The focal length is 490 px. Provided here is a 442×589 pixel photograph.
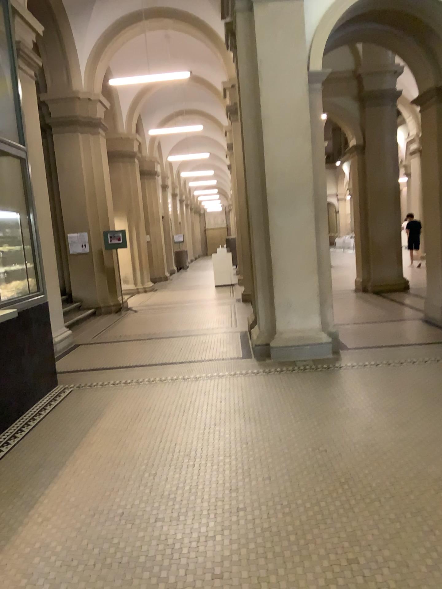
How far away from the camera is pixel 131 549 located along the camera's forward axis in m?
2.32

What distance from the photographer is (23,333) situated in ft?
15.1

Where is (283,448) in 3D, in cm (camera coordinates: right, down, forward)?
(41, 104, 327)

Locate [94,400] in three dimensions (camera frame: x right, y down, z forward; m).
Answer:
(-1.19, 1.01, 4.57)

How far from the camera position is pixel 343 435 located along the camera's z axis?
11.2 feet

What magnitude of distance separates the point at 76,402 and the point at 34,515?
74.9 inches

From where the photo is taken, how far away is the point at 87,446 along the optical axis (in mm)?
3564

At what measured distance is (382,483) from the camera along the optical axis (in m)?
2.71

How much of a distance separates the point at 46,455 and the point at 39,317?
1.75m

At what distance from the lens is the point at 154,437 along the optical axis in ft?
11.9

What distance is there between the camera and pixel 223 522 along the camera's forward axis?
2480 millimetres

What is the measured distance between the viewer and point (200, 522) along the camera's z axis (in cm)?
250

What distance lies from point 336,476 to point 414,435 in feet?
2.59

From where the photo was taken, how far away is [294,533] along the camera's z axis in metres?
2.33

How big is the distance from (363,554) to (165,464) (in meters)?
1.42

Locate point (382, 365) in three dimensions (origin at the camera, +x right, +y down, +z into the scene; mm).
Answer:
(1631, 744, 4977)
